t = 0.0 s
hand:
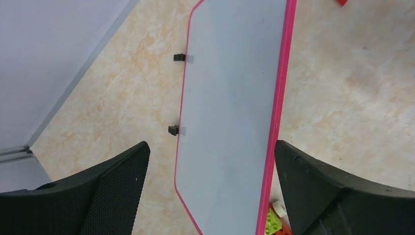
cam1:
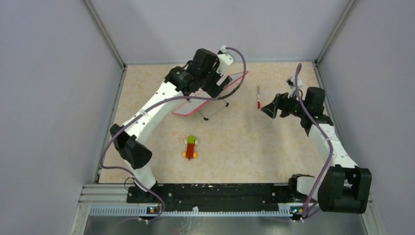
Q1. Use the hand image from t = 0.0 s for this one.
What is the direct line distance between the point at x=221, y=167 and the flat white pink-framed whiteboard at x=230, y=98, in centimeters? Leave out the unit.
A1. 8.2

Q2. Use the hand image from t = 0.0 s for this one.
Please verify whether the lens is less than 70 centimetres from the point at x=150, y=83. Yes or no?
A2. Yes.

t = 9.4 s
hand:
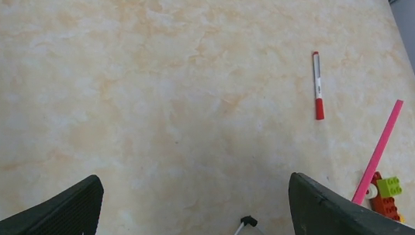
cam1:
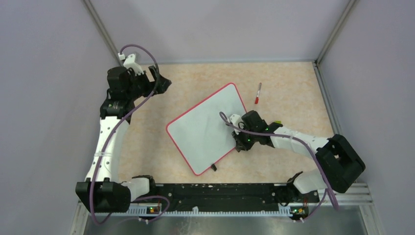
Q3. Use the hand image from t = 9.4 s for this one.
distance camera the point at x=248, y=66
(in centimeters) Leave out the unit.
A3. 58.2

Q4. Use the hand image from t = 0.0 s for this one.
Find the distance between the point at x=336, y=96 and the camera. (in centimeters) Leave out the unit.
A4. 36.0

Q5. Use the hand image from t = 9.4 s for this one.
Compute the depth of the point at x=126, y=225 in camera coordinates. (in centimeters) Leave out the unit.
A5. 40.6

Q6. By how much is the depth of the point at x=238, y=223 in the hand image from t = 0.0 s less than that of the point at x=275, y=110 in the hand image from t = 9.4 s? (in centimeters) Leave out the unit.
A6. 37.1

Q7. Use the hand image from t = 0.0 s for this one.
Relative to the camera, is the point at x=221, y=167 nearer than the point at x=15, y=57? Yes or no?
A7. Yes.

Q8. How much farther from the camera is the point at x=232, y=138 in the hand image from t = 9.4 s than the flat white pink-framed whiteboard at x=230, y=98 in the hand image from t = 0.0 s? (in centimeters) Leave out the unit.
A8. 27.9

